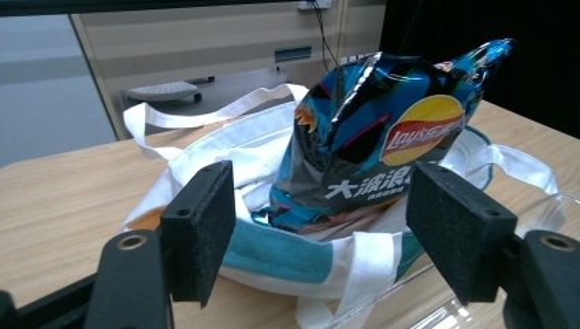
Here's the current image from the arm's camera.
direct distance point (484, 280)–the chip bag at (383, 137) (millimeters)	119
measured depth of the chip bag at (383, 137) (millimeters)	180
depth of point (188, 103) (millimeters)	1825
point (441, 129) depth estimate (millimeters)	195
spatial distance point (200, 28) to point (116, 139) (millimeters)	600
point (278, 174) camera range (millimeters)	269
